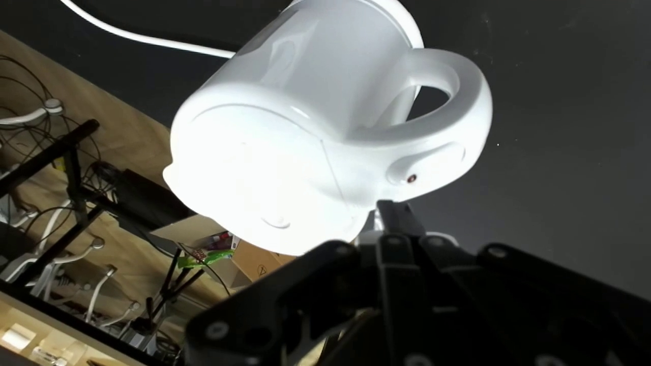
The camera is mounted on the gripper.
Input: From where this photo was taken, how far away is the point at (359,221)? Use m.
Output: Approximately 0.208 m.
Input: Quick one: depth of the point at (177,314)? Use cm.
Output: Approximately 287.4 cm.
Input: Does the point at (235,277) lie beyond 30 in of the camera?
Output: Yes.
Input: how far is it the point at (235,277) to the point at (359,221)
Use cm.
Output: Approximately 150.3 cm.
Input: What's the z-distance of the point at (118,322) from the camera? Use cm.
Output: Approximately 327.5 cm.
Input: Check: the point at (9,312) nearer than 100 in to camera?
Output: Yes.
